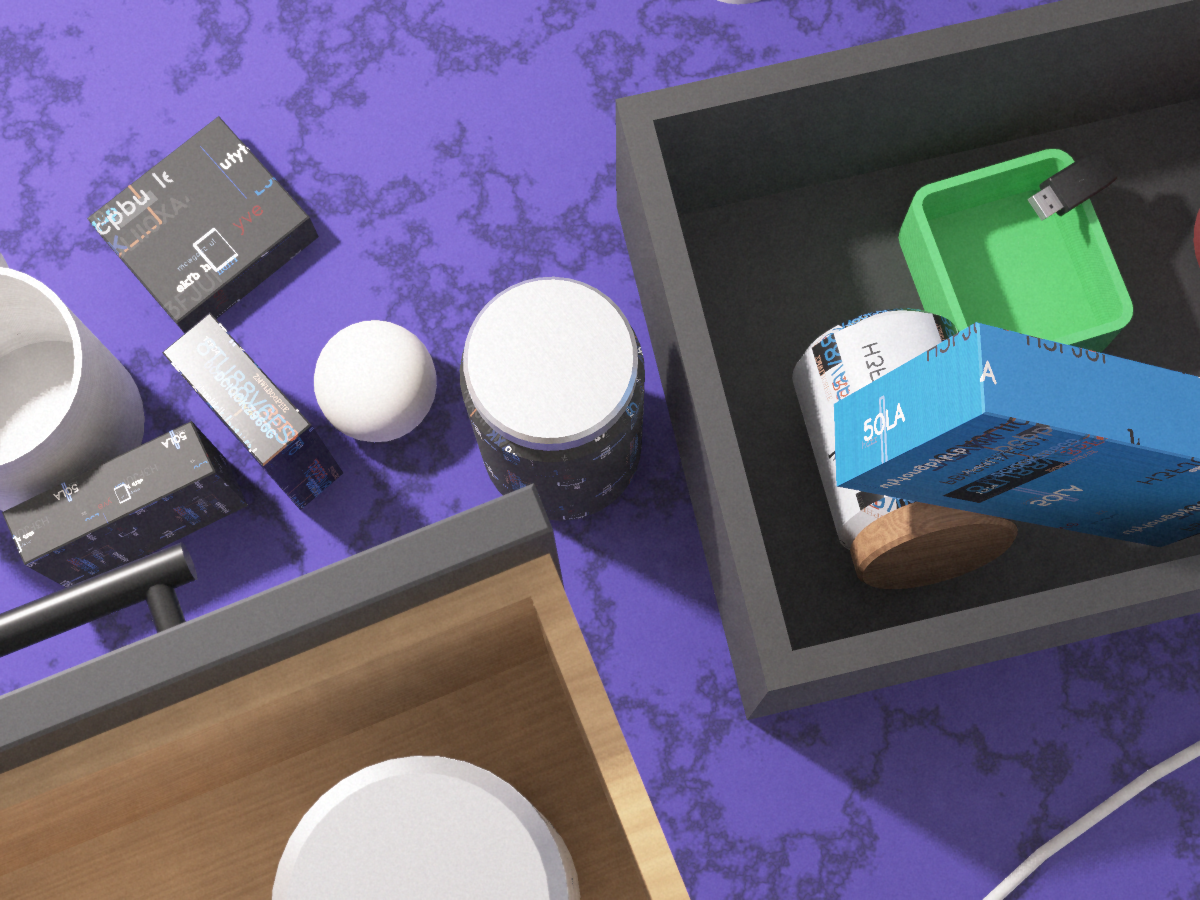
What's the camera depth reading for the ball at (375, 381)?
[1] 0.476 m
[2] 0.783 m
[3] 0.290 m
Answer: 2
Which is the more faraway one, the point at (1028, 738) or the point at (237, 624)?
[1] the point at (1028, 738)
[2] the point at (237, 624)
Answer: 1
Give me the range from the camera to the box at (204, 226).
[1] 0.832 m
[2] 0.490 m
Answer: 1
What is the direct line distance between the ball at (375, 381) and the point at (237, 624)?
[1] 0.399 m
[2] 0.197 m
[3] 0.807 m
Answer: 1
